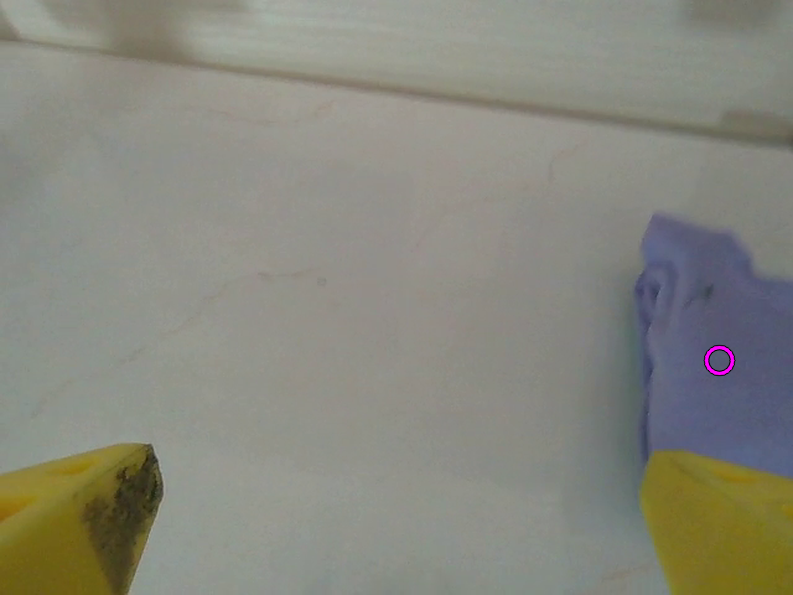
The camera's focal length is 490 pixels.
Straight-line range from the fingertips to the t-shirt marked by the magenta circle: 221 millimeters.
